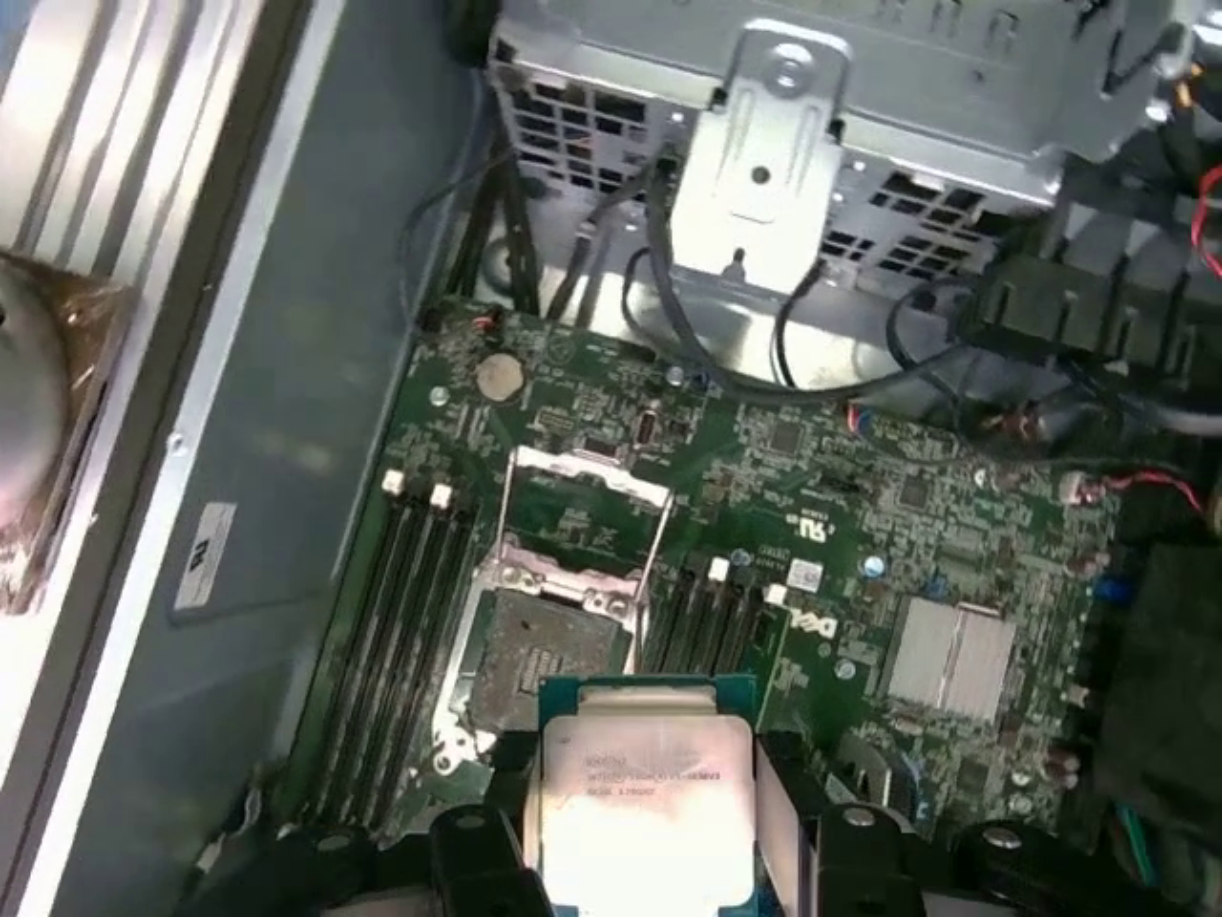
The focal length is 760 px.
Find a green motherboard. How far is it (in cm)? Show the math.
Pixel: (902, 602)
Edges: (350, 553), (1058, 730)
Size in the image = sqrt((1058 - 350)^2 + (730 - 553)^2) = 730 px
Actual size ≈ 30.1 cm
Distance from the camera = focal length * actual size / size in the image = 760 * 30.1 / 730 = 31.3 cm
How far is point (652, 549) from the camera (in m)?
0.315
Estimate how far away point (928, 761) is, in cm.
30.7
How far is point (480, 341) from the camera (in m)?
0.324
